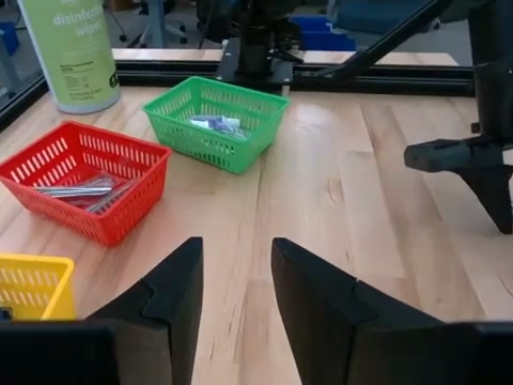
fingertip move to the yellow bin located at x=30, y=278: 148 mm left; 96 mm down; 131 mm forward
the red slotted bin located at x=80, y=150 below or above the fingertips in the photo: above
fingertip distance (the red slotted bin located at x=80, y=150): 359 mm
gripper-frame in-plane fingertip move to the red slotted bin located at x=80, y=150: 166 mm left; 36 mm down
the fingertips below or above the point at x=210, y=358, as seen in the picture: above
